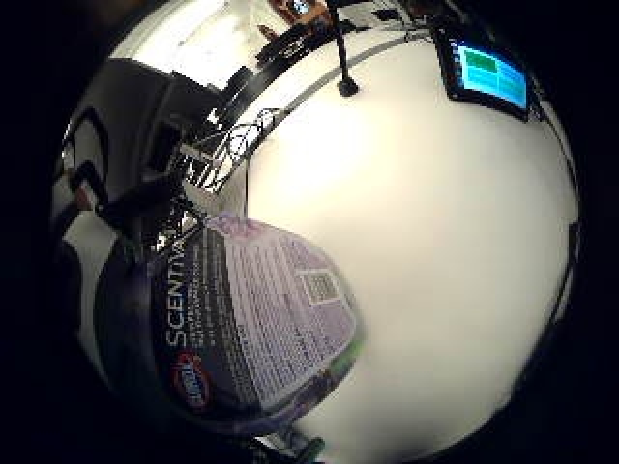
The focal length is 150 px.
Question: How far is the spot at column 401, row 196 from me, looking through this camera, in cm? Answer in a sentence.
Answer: The spot at column 401, row 196 appears at a camera distance of 12.0 centimetres.

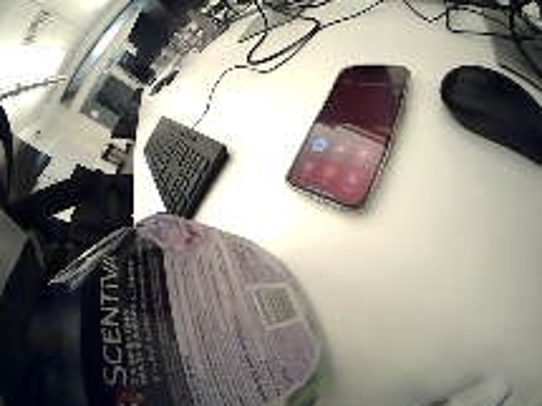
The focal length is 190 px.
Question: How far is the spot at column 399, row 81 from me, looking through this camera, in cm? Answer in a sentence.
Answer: The spot at column 399, row 81 appears at a camera distance of 9.7 centimetres.

